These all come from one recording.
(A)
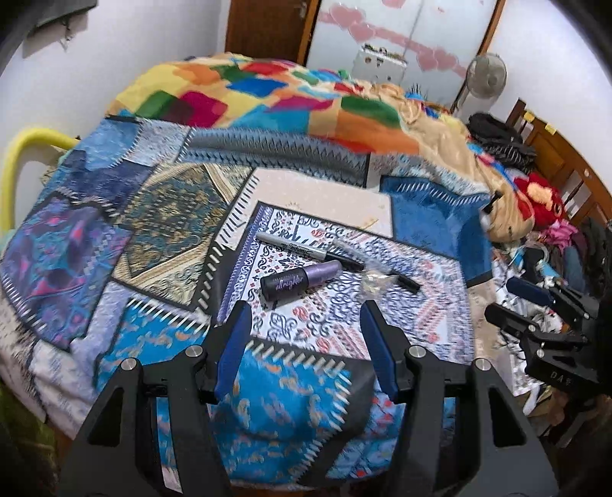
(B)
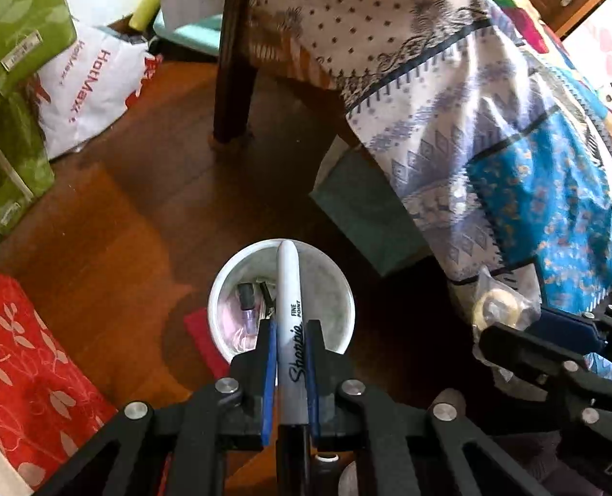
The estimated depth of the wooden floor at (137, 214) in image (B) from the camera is 20 inches.
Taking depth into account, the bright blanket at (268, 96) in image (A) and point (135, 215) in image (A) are 17 inches apart.
